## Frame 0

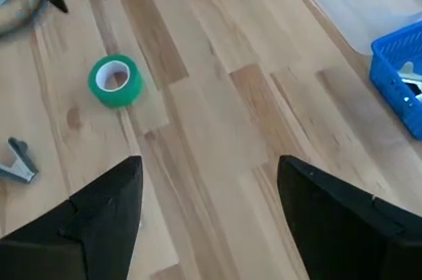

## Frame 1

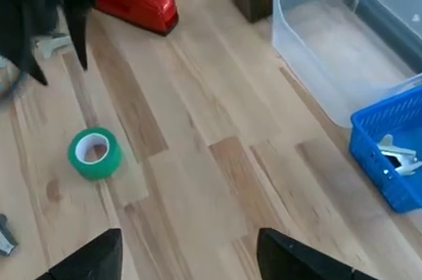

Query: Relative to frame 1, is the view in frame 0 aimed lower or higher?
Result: lower
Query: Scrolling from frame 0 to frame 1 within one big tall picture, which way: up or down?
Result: up
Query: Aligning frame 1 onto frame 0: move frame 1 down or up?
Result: up
